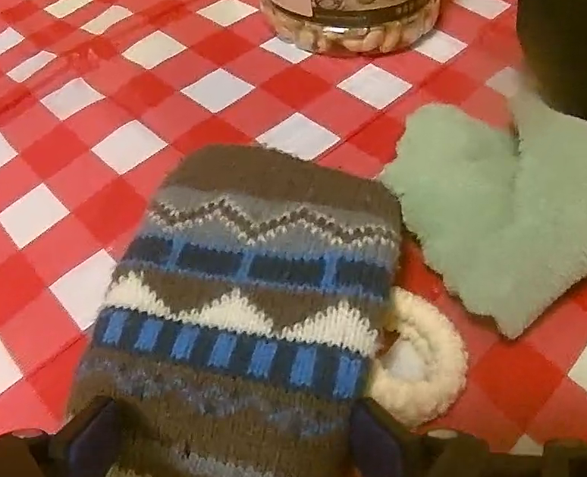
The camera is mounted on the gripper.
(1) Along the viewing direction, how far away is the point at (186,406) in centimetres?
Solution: 15.4 cm
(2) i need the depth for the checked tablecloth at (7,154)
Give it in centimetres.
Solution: 25.6 cm
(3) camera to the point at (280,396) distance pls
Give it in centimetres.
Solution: 15.3 cm
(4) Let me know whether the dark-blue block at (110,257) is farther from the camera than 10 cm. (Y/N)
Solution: not in frame
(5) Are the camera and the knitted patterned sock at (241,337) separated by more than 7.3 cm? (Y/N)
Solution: Y
